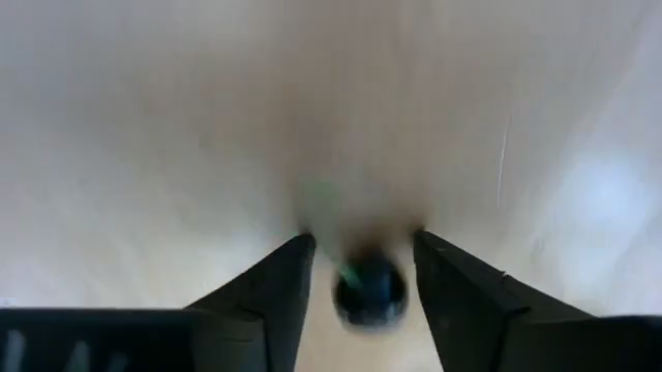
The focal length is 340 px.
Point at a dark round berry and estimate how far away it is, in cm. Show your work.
Position in the image: (369, 289)
Endpoints: (334, 300), (404, 279)
Size in the image = sqrt((404 - 334)^2 + (300 - 279)^2) = 73 px
True size ≈ 2.7 cm
Depth = focal length * true size / size in the image = 340 * 2.7 / 73 = 12.6 cm
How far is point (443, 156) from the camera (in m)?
0.096
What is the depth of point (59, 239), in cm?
10.4
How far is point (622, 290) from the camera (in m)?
0.140
